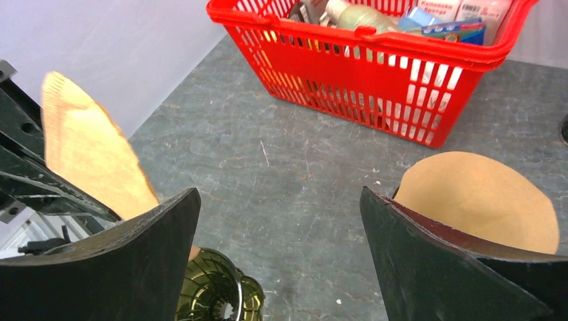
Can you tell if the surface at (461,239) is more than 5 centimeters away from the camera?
yes
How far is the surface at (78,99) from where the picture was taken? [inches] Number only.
5.4
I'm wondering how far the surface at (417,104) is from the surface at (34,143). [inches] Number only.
17.0
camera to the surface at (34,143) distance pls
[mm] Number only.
192
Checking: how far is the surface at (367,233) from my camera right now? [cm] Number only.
13.8
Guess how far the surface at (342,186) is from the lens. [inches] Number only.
20.2
